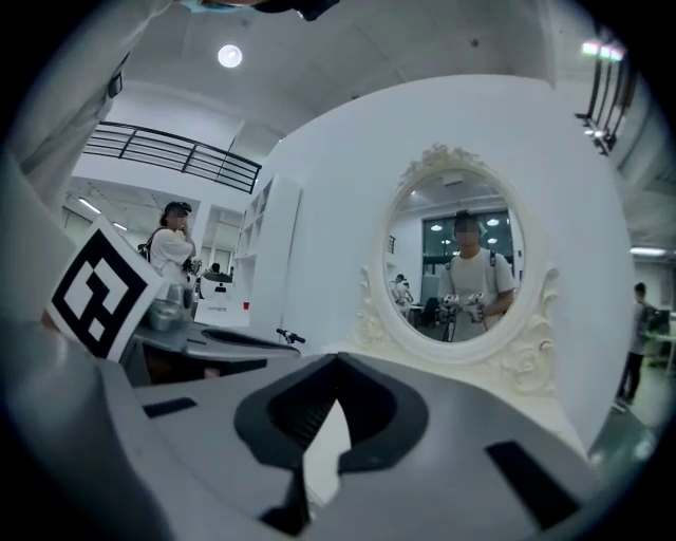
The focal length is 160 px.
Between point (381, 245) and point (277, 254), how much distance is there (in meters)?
0.81

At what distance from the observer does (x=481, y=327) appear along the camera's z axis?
0.34 metres

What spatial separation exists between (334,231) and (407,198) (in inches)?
16.59

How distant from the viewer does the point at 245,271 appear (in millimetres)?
1538

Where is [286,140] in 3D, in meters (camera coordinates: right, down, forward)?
(-0.842, -2.150, 2.070)

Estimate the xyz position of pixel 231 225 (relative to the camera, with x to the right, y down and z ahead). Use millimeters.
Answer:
(-2675, -1192, 3470)

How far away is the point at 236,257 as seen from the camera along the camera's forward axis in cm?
160.1

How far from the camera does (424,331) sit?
0.46 metres

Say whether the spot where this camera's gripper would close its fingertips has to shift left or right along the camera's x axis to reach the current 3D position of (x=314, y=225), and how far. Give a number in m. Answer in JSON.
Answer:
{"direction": "left", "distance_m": 0.155}

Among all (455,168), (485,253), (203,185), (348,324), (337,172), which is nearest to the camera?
(485,253)

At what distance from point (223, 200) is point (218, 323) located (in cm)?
271.2

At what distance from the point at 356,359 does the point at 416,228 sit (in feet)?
1.83

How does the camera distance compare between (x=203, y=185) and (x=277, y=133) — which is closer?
(x=203, y=185)

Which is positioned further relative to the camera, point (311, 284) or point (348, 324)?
point (311, 284)

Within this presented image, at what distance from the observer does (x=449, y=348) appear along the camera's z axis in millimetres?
376

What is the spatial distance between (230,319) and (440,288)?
4.237 ft

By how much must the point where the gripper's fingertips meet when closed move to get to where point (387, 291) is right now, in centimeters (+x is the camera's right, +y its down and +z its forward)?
(18.0, 1.1, 45.5)

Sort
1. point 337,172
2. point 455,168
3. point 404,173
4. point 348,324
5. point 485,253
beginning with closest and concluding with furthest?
point 485,253 → point 455,168 → point 404,173 → point 348,324 → point 337,172

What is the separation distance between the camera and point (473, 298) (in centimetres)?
37.6

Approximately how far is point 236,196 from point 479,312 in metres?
3.68

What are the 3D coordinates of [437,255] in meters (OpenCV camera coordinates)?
(0.324, -0.060, 0.475)

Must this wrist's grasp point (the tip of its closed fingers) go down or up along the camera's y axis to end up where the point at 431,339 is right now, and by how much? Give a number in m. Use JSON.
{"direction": "down", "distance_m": 0.150}

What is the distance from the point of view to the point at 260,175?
2777mm

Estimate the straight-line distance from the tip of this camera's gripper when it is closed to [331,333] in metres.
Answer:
0.70

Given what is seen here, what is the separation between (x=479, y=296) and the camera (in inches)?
14.43

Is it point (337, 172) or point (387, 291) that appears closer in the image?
point (387, 291)

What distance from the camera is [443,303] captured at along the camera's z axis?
44.0 cm
